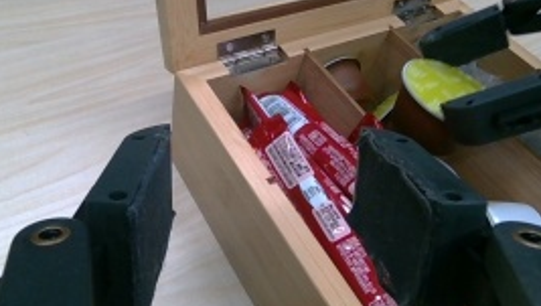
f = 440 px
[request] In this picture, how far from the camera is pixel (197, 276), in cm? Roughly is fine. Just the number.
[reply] 24
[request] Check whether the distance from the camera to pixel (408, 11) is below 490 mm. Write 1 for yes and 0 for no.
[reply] 1
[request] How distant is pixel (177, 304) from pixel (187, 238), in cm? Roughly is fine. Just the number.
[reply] 4
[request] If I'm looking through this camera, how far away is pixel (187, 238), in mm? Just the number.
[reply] 252
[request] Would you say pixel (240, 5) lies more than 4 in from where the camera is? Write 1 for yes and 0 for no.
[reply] 1
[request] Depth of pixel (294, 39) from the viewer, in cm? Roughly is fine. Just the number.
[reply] 26
